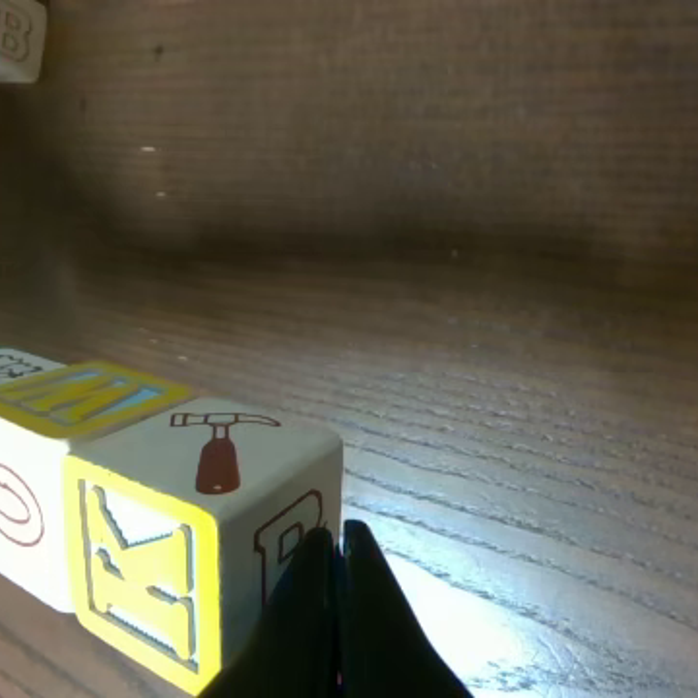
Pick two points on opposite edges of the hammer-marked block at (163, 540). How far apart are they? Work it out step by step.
Real span ≈ 4.3 cm
Opposite edges: (91, 629), (270, 412)
Span in the image = √((270 − 91)² + (629 − 412)²) = 281 px
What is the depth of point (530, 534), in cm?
17.2
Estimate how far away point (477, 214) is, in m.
0.177
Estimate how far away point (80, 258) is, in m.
0.236
